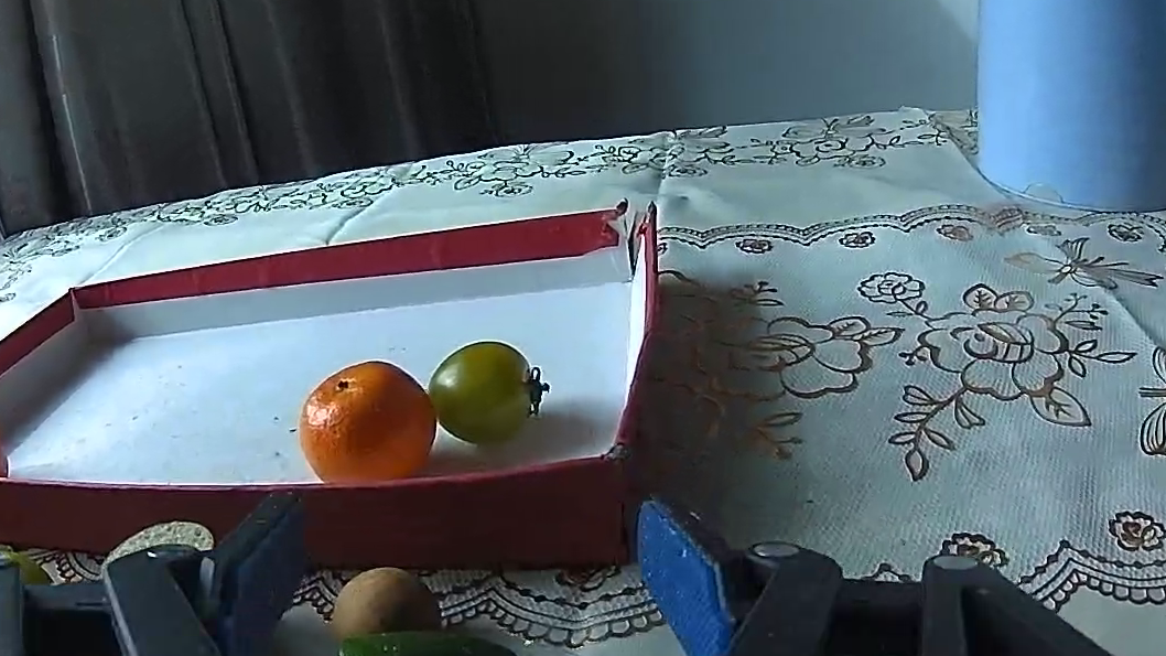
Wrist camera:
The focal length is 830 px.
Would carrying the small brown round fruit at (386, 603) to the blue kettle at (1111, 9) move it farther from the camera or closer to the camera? Farther.
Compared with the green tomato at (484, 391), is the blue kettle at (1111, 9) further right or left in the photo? Right.
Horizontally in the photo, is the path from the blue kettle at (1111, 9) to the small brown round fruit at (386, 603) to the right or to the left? Left.
